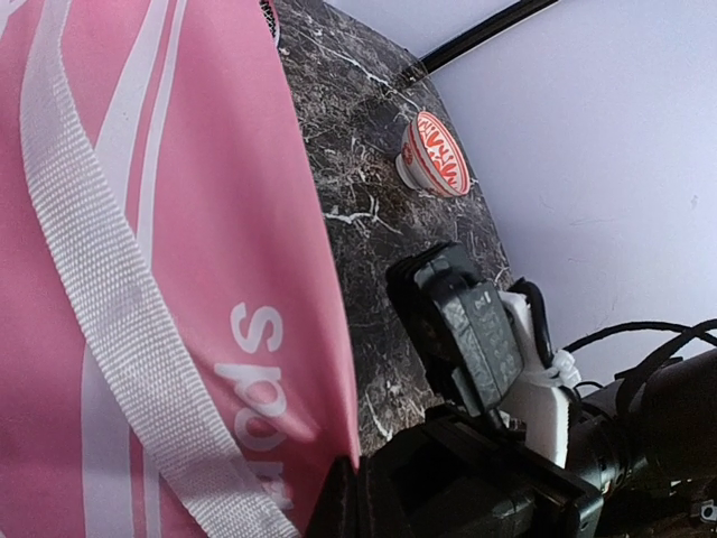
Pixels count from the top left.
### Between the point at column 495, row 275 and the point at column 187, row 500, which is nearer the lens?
the point at column 187, row 500

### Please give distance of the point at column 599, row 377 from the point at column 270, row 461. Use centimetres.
77.4 cm

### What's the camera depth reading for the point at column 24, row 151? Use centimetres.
9.5 cm

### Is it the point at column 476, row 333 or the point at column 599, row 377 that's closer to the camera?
the point at column 476, row 333

